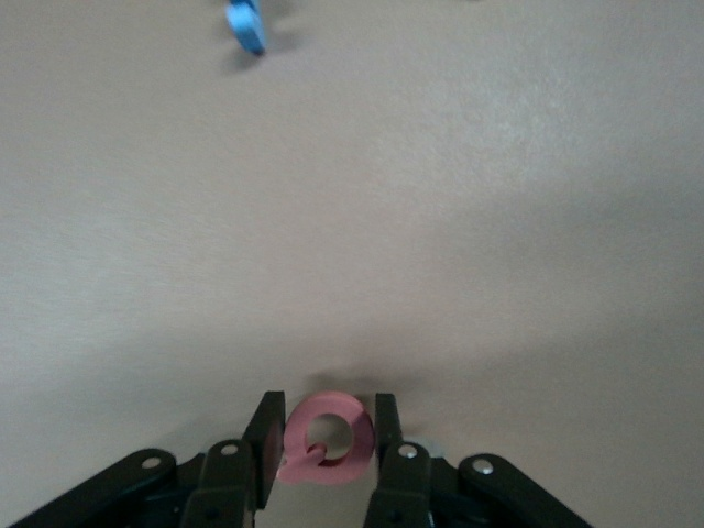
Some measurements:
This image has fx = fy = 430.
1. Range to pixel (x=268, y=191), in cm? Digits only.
17.0
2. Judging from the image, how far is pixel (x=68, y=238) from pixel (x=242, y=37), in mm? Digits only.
107
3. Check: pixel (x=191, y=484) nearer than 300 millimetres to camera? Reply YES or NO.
YES.
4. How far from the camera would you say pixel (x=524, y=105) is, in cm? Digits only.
16.5
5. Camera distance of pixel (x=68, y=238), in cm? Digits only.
17.4
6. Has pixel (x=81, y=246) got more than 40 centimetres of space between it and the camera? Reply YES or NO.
NO.
